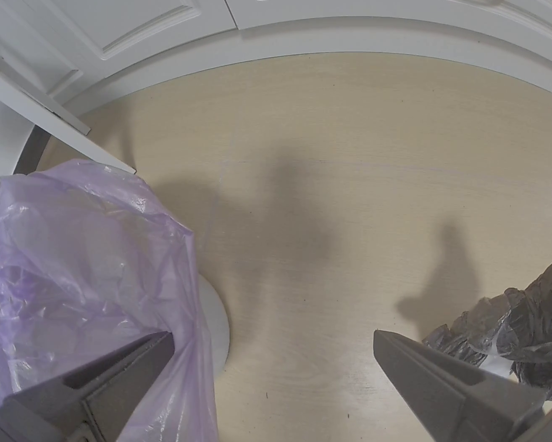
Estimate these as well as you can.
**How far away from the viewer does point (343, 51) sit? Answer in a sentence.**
That's 35.3 cm.

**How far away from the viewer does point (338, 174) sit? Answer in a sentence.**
That's 28.7 cm.

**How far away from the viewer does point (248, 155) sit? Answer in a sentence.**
That's 33.1 cm.

